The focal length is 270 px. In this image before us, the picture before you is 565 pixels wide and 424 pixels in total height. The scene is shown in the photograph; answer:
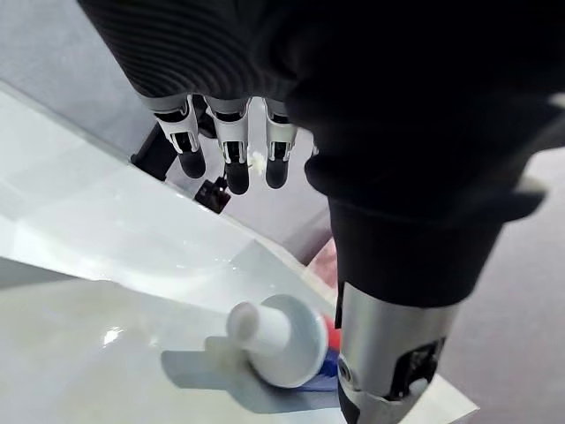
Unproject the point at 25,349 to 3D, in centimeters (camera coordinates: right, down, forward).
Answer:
(-12.1, 5.9, 12.1)

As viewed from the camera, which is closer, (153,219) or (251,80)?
(251,80)

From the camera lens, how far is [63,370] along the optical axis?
0.123 meters

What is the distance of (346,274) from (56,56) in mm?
454

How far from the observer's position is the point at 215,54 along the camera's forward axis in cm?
5.7

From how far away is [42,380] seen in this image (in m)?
0.116

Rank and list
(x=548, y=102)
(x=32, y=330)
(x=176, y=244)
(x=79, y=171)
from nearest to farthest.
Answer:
1. (x=548, y=102)
2. (x=32, y=330)
3. (x=79, y=171)
4. (x=176, y=244)

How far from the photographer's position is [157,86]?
0.074 meters

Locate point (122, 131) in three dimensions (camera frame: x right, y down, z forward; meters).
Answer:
(-0.252, -0.137, 0.403)

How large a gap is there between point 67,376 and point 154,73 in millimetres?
139

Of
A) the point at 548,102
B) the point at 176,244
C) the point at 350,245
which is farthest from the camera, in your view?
the point at 176,244

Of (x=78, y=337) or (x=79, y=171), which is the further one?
(x=79, y=171)

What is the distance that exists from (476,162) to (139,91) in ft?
0.303

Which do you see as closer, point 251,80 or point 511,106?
point 511,106

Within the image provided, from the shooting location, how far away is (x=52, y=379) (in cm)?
11.8

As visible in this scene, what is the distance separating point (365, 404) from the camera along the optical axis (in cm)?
7.4

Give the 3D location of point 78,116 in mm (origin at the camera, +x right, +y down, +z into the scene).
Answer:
(-285, -143, 361)

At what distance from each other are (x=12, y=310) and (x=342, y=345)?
155 millimetres

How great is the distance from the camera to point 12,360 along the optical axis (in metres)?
0.115

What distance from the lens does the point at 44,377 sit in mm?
117

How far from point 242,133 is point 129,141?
1.073ft

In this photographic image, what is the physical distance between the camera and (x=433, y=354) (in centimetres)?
6.5
